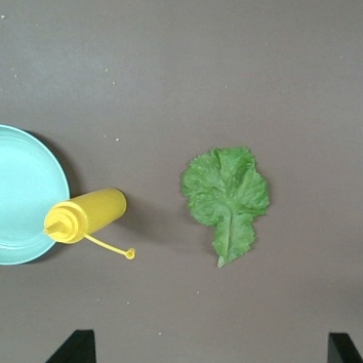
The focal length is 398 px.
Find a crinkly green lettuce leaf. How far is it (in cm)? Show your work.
Location: (227, 198)
Edge pixels: (206, 153), (251, 244)
Apparent size = √((251 - 206)² + (244 - 153)²) = 102 px
Actual size ≈ 14.3 cm
Distance = focal length × actual size / apparent size = 398 × 14.3 / 102 = 55.8 cm
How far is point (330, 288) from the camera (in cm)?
57.7
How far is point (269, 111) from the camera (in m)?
0.543
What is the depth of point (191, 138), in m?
0.552
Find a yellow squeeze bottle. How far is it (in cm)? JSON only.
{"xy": [87, 214], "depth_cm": 44.7}
